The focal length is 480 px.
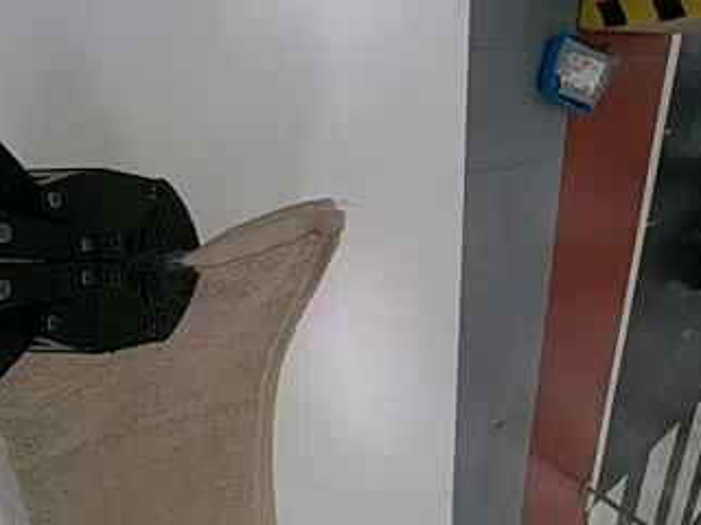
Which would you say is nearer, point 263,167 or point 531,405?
point 263,167

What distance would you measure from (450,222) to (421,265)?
0.171 ft

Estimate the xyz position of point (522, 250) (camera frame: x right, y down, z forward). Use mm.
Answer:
(718, -50, 1968)

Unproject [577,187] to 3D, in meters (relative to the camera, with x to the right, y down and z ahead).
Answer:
(1.021, -0.340, 2.111)

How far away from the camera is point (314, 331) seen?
0.403 meters

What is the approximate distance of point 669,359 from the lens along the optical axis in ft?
11.376

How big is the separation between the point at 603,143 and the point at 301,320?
7.290 ft

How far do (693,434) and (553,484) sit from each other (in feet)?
8.617

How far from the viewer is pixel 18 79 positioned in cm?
24.4

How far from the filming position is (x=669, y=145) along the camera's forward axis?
2.572 meters

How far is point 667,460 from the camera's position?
13.423 ft

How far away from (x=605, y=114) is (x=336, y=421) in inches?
85.87

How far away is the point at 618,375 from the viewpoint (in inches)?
116.01

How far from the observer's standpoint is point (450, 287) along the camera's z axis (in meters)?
0.491

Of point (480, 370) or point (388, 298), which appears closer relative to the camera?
point (388, 298)

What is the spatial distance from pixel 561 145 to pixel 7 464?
81.90 inches

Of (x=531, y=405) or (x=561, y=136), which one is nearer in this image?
(x=561, y=136)

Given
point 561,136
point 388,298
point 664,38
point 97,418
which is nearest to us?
point 97,418

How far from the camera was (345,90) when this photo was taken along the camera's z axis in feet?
1.173

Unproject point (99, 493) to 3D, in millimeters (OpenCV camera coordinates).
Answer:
(-170, 157, 322)

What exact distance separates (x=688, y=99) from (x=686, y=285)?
54.13 inches

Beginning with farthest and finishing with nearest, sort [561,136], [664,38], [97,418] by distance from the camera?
[664,38]
[561,136]
[97,418]

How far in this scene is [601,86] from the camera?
176.6 centimetres
